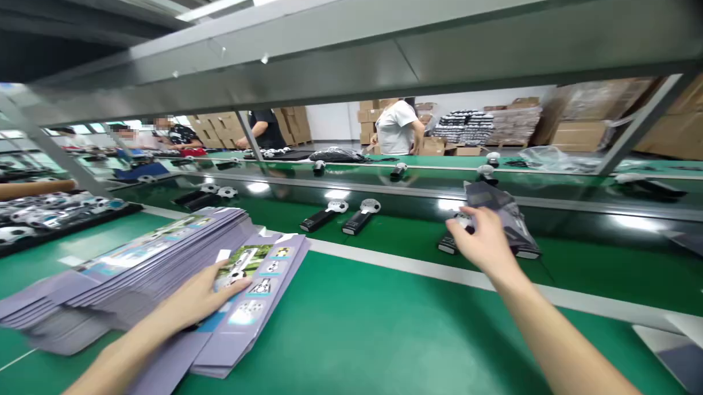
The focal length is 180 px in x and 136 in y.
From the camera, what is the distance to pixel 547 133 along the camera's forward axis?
4.645 meters

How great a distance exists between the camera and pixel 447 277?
31.6cm

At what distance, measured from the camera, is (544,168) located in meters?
0.885

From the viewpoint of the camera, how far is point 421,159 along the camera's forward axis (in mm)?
1408

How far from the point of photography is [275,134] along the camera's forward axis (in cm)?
200.7

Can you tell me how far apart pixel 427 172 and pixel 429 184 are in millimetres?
194

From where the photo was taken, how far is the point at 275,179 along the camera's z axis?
1.528 m

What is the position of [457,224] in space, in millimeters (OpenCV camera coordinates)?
(169, 57, 277)

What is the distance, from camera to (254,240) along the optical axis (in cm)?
45.4

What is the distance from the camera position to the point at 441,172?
3.484 ft

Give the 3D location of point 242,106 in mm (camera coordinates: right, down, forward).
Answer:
(-740, -823, 1247)

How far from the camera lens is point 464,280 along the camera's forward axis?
30.6 cm

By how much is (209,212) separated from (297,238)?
246 millimetres

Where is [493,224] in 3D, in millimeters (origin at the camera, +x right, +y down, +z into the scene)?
(212, 54, 256)
